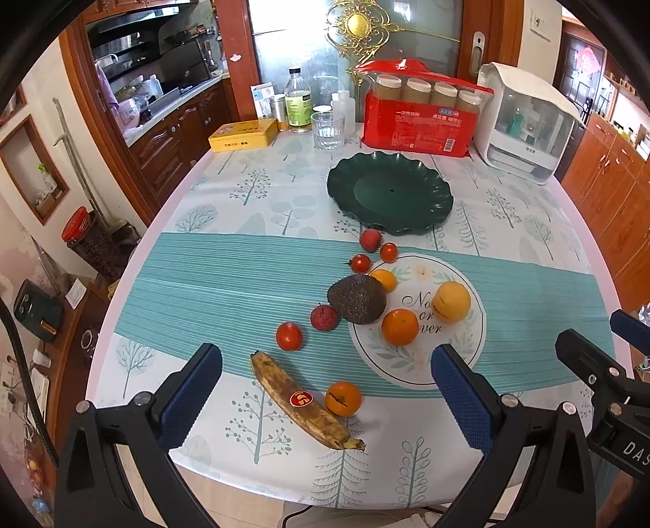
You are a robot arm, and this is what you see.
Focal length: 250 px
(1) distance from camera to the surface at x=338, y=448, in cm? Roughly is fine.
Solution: The camera is 20 centimetres from the surface at x=338, y=448.
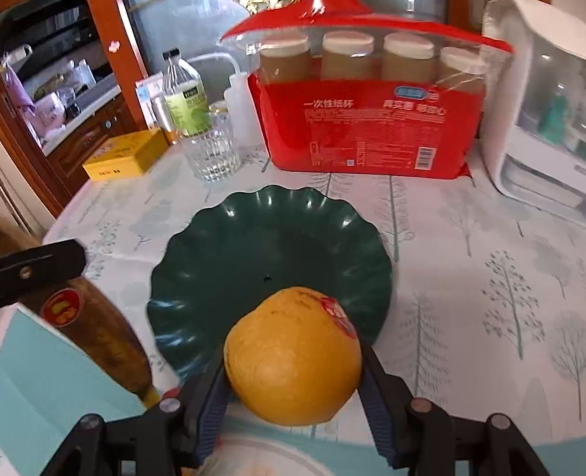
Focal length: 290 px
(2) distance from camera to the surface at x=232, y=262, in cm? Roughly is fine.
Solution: The camera is 30 centimetres from the surface at x=232, y=262.
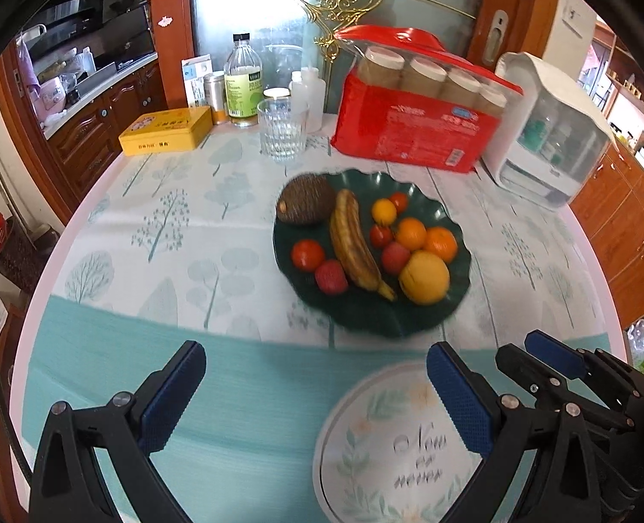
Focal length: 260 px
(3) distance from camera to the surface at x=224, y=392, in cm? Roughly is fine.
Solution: The camera is 21 centimetres from the surface at x=224, y=392.
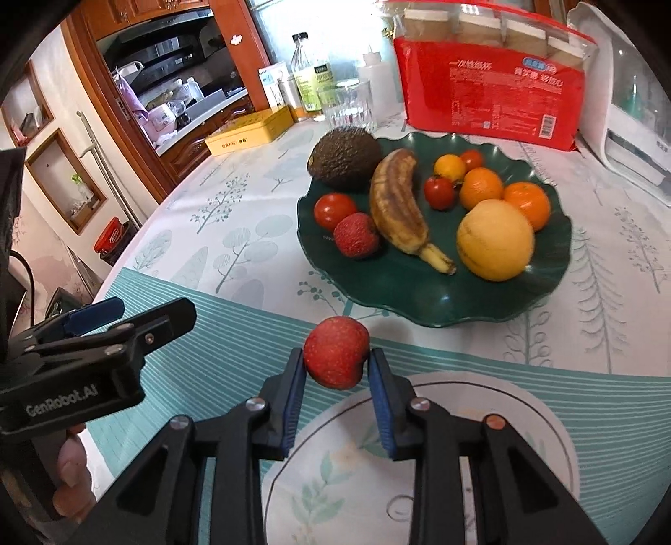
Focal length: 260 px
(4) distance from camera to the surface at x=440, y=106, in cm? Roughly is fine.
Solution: The camera is 26 centimetres from the surface at x=440, y=106.
